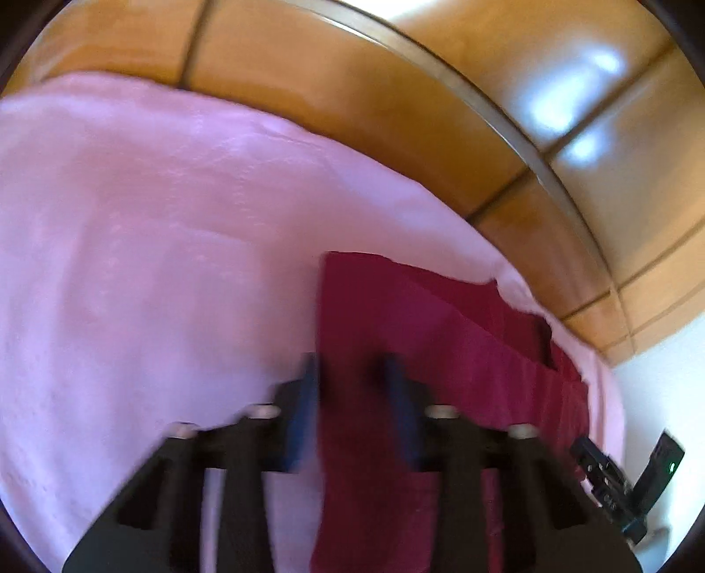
1. Which one is more distant from the lens: the spot at 196,308 or the spot at 378,328?
1. the spot at 196,308 2. the spot at 378,328
2.
2. Which one is more distant from the lens: the spot at 401,176 or the spot at 356,93?
1. the spot at 401,176 2. the spot at 356,93
1.
3. Which one is more distant from the lens: the spot at 302,164 or the spot at 145,377?
1. the spot at 302,164 2. the spot at 145,377
1.
4. From the camera, how far is the spot at 237,158?
1. 64.8 cm 2. 15.3 cm 3. 31.5 cm 4. 7.4 cm
2.
5. What's the 3D distance the spot at 196,308 to the spot at 356,93?
1. 45.3 cm 2. 14.8 cm 3. 31.2 cm 4. 21.5 cm
4.
